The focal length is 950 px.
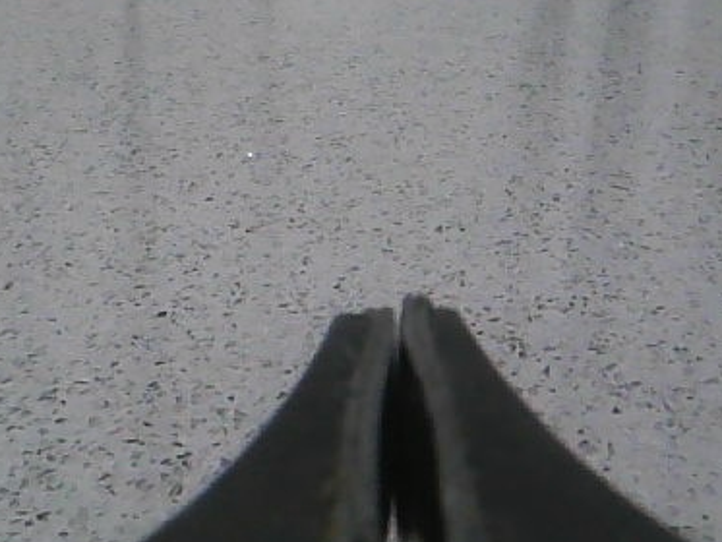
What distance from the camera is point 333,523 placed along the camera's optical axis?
0.239 feet

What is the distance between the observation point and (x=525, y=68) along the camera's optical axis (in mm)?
419

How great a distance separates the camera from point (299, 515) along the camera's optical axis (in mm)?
74

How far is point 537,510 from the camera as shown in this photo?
0.075 m

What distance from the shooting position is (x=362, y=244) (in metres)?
0.292

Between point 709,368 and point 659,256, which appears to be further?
point 659,256

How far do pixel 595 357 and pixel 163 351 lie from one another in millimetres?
110

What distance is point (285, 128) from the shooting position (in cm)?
36.8

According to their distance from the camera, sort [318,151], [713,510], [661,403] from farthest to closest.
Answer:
1. [318,151]
2. [661,403]
3. [713,510]

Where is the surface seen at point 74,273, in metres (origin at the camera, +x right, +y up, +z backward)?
(-0.083, 0.000, -0.282)

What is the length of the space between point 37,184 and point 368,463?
10.66 inches

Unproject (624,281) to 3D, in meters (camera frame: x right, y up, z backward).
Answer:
(0.075, -0.003, -0.271)

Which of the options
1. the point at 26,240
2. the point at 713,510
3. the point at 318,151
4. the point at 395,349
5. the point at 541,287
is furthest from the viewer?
the point at 318,151

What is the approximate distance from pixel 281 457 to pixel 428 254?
205 millimetres

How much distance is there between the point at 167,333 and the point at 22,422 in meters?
0.042

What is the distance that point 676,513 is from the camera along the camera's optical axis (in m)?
0.200

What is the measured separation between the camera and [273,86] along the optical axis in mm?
409

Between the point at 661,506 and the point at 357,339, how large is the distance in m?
0.118

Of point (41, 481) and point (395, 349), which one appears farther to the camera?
point (41, 481)

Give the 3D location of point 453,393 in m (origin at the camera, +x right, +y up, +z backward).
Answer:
(0.009, -0.012, -0.096)

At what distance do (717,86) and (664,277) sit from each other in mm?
159

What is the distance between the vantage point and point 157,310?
26.6 centimetres

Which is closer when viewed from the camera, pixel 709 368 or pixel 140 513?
pixel 140 513
